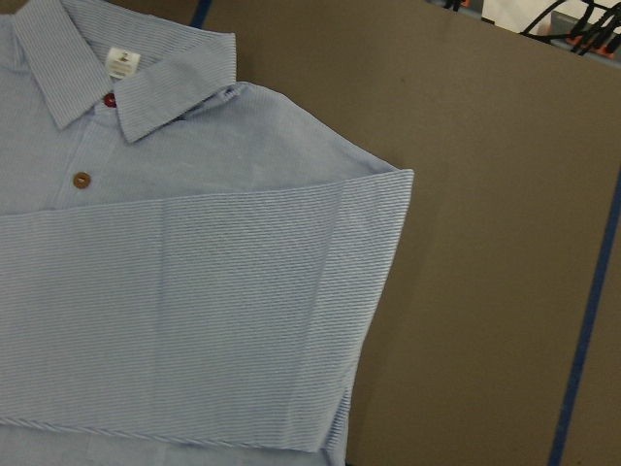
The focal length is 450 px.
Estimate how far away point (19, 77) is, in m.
0.364
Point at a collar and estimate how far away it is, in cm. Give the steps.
Location: (195, 65)
Edges: (24, 53), (215, 90)
Apparent size = √((215 − 24)² + (90 − 53)²) = 195 px
Real size ≈ 15.8 cm
Distance from the camera = focal length × real size ÷ apparent size = 450 × 15.8 ÷ 195 = 36.5 cm
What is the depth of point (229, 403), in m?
0.338
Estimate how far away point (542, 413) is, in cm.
36.1
